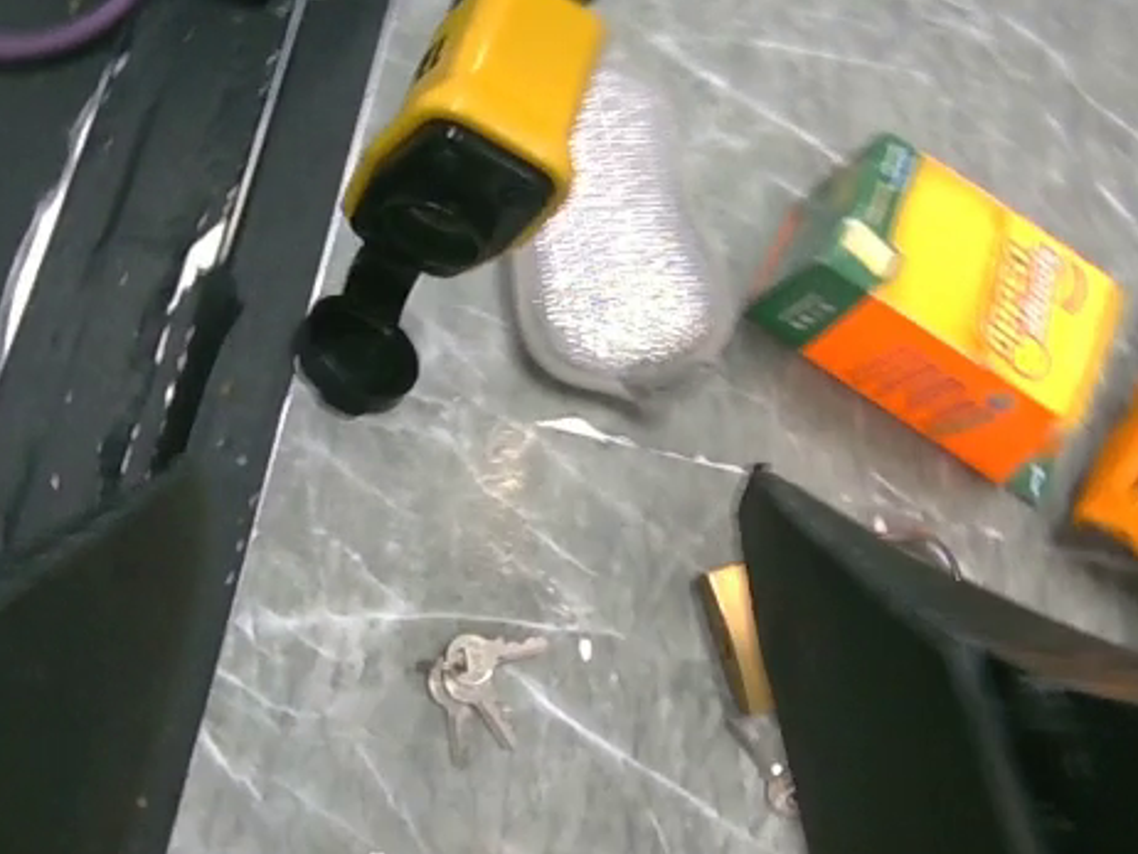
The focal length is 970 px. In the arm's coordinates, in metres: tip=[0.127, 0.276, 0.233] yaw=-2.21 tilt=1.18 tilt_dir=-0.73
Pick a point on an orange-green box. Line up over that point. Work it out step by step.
Orange-green box: pixel (907, 284)
Where the gripper would land: (354, 597)
Offset right in the image ≈ 0.199 m
Offset up in the image ≈ 0.117 m
Image right, in the arm's axes = (cos(yaw), sin(yaw)) = (cos(-2.21), sin(-2.21)) = (-0.597, -0.803)
Image up, in the arm's axes = (-sin(yaw), cos(yaw)) = (0.803, -0.597)
Move = offset right * image right + offset up * image up = 0.199 * (-0.597, -0.803) + 0.117 * (0.803, -0.597) = (-0.025, -0.230) m
Target = tip + move = (0.127, 0.276) + (-0.025, -0.230) = (0.102, 0.046) m
Distance to move = sqrt((-0.025)^2 + (-0.230)^2) = 0.231 m
Lined up to begin with (within 0.02 m)? 0.231 >= 0.02, so no
